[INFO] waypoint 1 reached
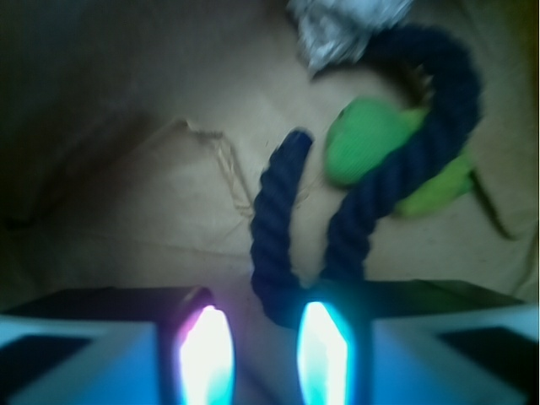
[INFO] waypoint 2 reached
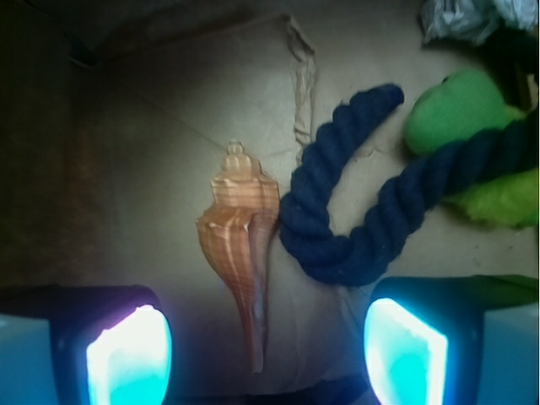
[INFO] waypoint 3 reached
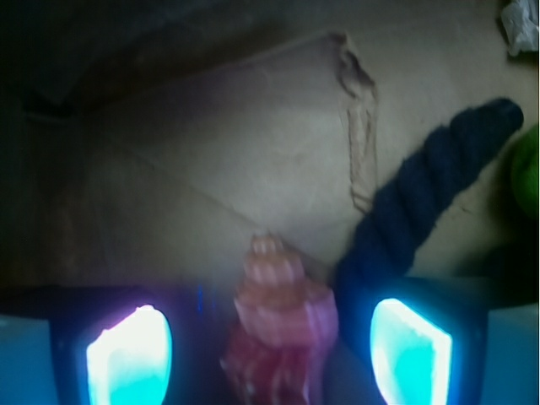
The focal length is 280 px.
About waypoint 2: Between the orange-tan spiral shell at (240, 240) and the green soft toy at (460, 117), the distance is 88 mm.
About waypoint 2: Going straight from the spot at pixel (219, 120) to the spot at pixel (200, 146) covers 15 mm.
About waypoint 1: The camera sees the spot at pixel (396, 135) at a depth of 110 mm.
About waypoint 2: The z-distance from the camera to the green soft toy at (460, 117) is 90 mm.
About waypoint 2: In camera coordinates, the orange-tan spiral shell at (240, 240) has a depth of 104 mm.
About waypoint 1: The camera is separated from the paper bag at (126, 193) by 134 mm.
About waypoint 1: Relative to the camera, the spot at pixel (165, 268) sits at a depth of 132 mm.
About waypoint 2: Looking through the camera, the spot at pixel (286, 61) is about 127 mm away.
